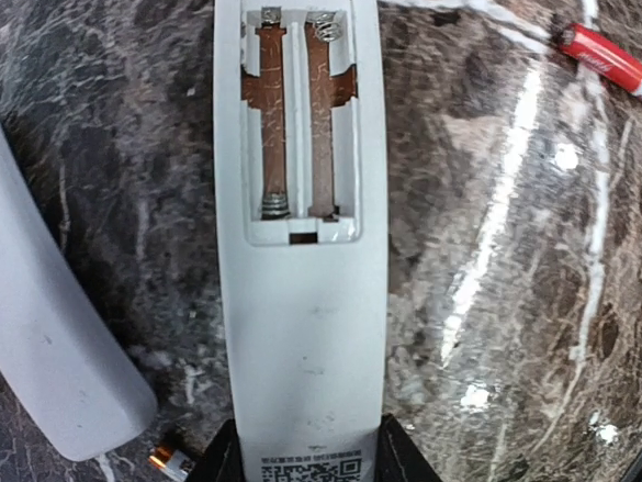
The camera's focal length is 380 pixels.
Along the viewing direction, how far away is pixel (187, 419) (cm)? Approximately 11.0 centimetres.
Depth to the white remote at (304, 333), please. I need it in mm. Approximately 78 millimetres.
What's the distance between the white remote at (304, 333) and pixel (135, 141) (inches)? approx 2.9 inches
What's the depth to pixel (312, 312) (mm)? Close to 78 millimetres.
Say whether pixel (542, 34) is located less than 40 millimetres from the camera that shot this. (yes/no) No.
